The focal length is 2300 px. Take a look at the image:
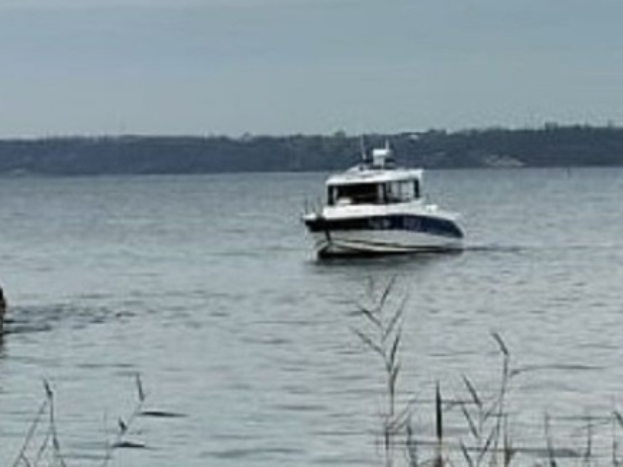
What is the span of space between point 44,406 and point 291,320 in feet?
64.2

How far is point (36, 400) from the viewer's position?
29.9 meters

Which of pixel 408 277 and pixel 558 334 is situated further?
pixel 408 277

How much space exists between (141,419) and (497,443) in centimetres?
960

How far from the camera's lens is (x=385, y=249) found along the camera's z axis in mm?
67059

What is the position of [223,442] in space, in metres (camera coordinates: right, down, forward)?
(-0.92, 2.19, 24.07)

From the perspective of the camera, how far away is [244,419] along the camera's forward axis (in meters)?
26.9

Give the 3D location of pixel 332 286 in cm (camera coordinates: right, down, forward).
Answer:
(56, 137, 5993)

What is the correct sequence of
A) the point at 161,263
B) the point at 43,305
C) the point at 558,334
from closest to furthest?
1. the point at 558,334
2. the point at 43,305
3. the point at 161,263

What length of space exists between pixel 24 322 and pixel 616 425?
2465cm

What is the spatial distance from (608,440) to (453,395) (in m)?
7.15

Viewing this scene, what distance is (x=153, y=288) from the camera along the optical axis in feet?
201

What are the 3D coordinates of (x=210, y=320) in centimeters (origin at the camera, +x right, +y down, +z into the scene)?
(-210, 181, 4799)

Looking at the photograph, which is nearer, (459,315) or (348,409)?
(348,409)

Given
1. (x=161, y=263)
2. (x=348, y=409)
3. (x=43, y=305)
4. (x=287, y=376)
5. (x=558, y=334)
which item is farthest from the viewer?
(x=161, y=263)

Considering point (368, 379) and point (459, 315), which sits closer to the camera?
point (368, 379)

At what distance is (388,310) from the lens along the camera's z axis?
5061 centimetres

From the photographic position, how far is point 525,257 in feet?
247

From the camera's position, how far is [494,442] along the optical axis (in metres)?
16.7

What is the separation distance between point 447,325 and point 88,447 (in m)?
21.4

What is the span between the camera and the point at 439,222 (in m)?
69.0

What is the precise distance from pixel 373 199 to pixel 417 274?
19.4ft

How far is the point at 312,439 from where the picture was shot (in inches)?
946
